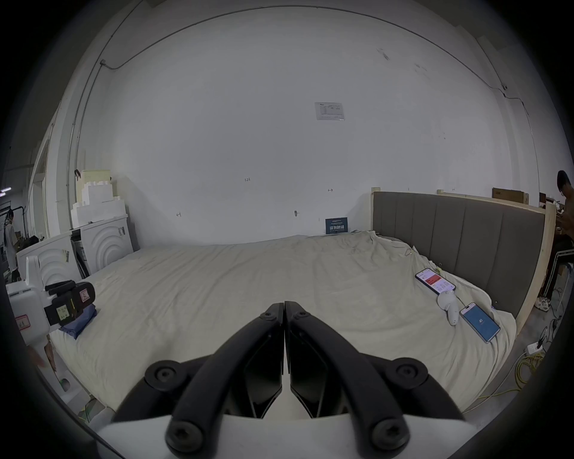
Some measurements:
In this picture, how far from the camera is the surface at 250,121?
110 centimetres.

What is the distance between the surface at 400,280 and the surface at 170,136, measured point to point?
183 centimetres.

Measured from the camera, is the surface at 184,212 farther than the surface at 400,280?
Yes.

